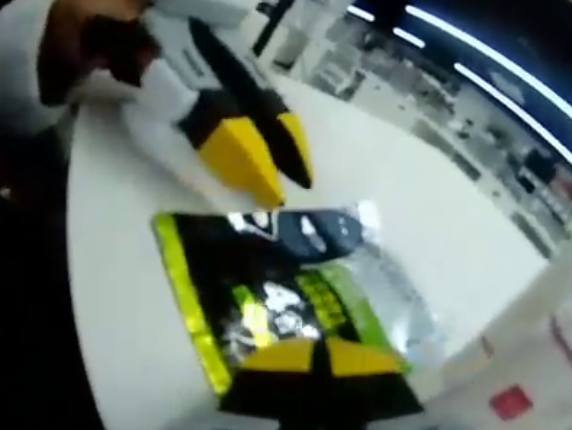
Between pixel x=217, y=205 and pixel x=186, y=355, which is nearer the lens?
Pixel x=186, y=355.
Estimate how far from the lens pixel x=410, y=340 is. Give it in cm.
Approx. 15.5 centimetres.
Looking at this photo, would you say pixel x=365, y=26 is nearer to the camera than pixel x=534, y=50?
No.
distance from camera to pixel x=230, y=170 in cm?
Approx. 14.9 centimetres.
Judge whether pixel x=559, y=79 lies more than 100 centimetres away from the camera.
Yes.
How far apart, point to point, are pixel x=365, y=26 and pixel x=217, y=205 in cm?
Approx. 514.1 centimetres.
